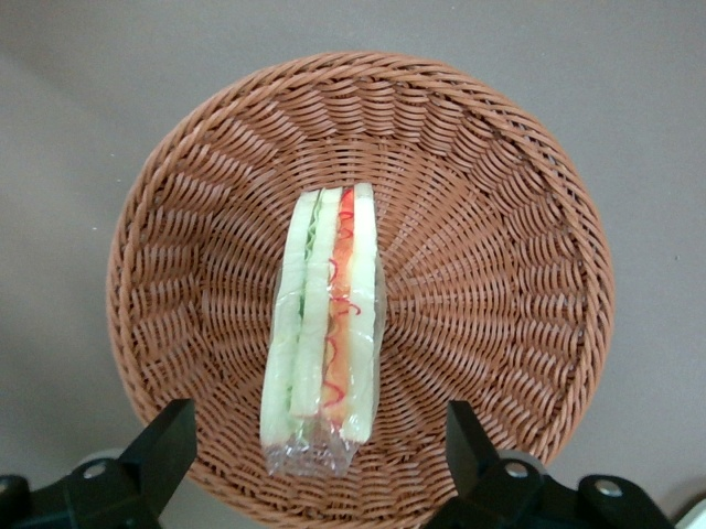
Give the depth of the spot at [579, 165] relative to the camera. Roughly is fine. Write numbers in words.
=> Two hundred eighty-five millimetres
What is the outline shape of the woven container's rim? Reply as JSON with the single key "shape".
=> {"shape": "round"}
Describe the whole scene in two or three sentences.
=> A round, reddish-brown woven basket sits on a plain grey surface, seen from above. Inside it lies a sandwich in clear plastic wrap, with white bread and green and orange-red fillings. Two black gripper fingers reach in from the bottom corners of the view.
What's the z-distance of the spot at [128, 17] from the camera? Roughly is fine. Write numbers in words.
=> Two hundred seventy-eight millimetres
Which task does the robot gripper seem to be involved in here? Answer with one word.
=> Picking
